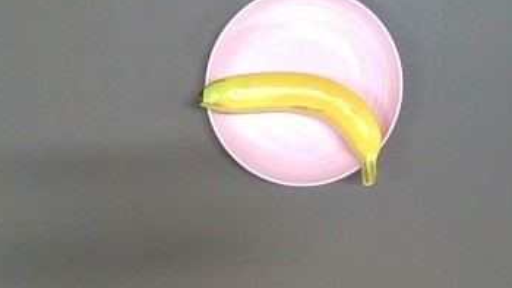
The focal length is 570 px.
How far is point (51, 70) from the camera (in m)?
0.59
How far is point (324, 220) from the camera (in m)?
0.62
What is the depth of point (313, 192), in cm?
61.6
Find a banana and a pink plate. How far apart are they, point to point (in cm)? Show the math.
Banana: at (266, 92), depth ~ 54.8 cm
Pink plate: at (299, 28), depth ~ 57.0 cm
Gap in the image plane ~ 7.7 cm
Depth gap = 57.0 - 54.8 = 2.2 cm
Straight-line distance = sqrt(gap in the image plane**2 + depth gap**2) = sqrt(7.7**2 + 2.2**2) = 8.0 cm
